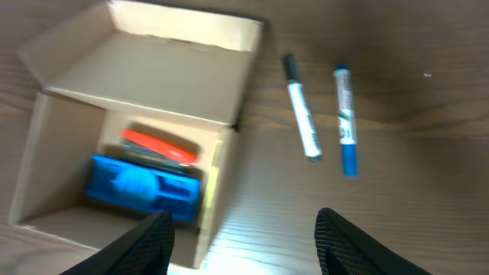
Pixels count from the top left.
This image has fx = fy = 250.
[request] Scanning the photo from top to bottom, which of the pen seen at 313,152 or the blue marker seen at 341,72 would you reach first?
A) the pen B) the blue marker
[reply] B
[request] If the wrist camera were remounted upside down, on which side of the gripper would the pen seen at 313,152 show up in its photos, left or right?
A) right B) left
[reply] B
